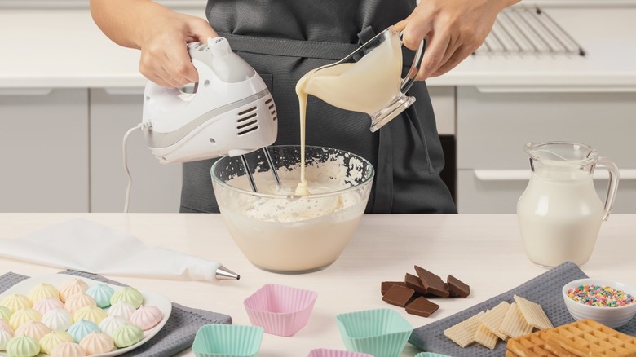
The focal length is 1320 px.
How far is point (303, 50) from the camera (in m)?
1.811
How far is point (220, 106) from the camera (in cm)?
156.7
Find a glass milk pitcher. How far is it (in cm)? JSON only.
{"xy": [563, 202], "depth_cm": 154.6}
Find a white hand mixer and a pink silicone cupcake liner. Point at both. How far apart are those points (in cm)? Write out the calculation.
White hand mixer: at (210, 112), depth ≈ 157.9 cm
Pink silicone cupcake liner: at (280, 308), depth ≈ 147.1 cm
Difference across the image ≈ 24.0 cm
Depth difference = 157.9 - 147.1 = 10.8 cm
Total distance = sqrt(difference across the image^2 + depth difference^2) = sqrt(24.0^2 + 10.8^2) = 26.3 cm
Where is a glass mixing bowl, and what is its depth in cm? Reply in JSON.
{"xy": [288, 213], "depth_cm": 154.4}
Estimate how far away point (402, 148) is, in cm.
185.8
